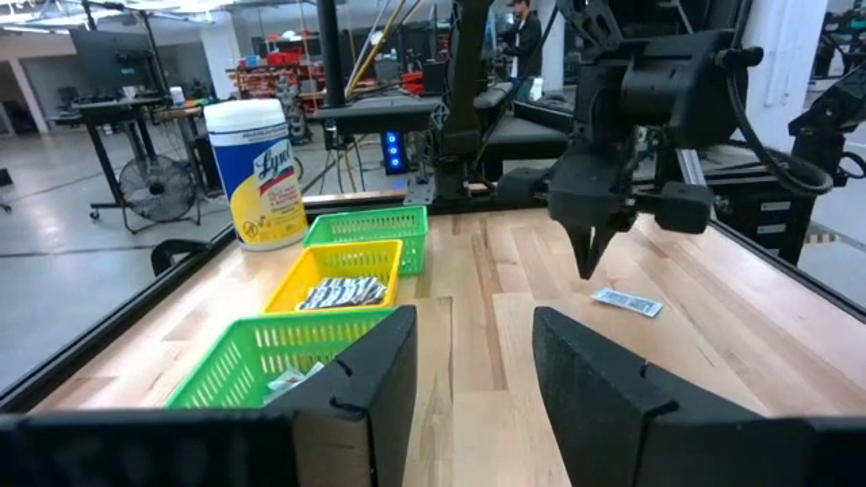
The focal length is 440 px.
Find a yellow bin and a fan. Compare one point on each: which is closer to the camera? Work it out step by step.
Yellow bin: pixel (361, 259), depth ≈ 56.7 cm
Fan: pixel (157, 187), depth ≈ 344.0 cm
Depths: 56.7 < 344.0
Closer to the camera: yellow bin
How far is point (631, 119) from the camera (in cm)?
34.2
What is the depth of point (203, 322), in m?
0.521
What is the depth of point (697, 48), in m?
0.291
